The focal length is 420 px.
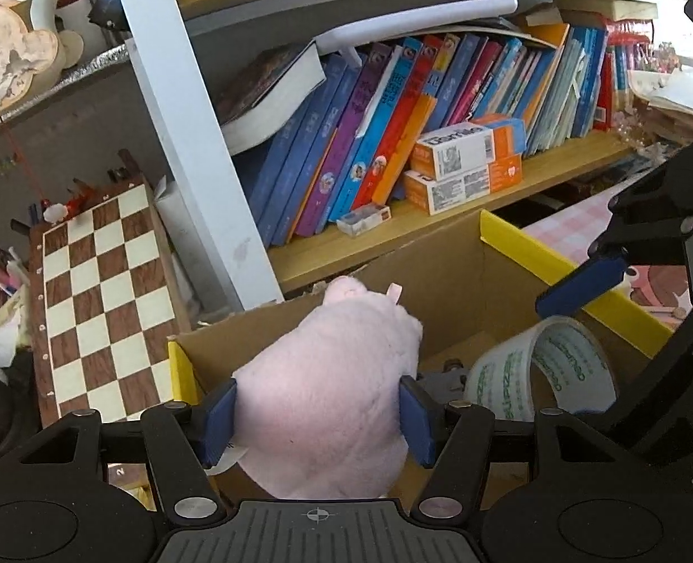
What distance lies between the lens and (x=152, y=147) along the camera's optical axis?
0.534 m

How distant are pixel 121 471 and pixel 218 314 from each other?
0.236 meters

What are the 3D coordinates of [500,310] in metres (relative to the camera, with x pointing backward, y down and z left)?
(-0.319, 0.023, -0.124)

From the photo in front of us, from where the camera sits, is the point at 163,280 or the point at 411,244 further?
the point at 163,280

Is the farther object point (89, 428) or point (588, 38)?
point (588, 38)

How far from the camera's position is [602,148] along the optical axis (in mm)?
546

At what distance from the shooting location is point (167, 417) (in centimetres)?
9.4

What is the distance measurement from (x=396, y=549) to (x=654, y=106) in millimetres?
647

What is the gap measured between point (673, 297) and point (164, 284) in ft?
1.579

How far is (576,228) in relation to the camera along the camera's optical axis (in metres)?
0.457

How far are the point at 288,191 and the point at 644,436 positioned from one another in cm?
41.2

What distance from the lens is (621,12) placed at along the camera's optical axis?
49.3 centimetres

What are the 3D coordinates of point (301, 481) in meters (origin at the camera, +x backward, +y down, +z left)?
(-0.127, 0.066, 0.014)

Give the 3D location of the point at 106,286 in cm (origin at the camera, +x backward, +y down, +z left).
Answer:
(-32.0, 0.4, 20.8)

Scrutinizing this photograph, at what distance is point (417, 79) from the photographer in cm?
44.3

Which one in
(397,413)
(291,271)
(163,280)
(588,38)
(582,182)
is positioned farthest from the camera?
(582,182)

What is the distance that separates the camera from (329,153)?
0.443 m

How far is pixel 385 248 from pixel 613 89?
0.526 metres

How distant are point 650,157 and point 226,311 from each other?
68.2 centimetres

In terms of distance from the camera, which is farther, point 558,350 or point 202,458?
point 558,350

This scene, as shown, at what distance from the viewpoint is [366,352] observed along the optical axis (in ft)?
0.476

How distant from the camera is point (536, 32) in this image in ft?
1.667

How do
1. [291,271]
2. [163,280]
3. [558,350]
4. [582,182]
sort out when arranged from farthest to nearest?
[582,182], [291,271], [163,280], [558,350]
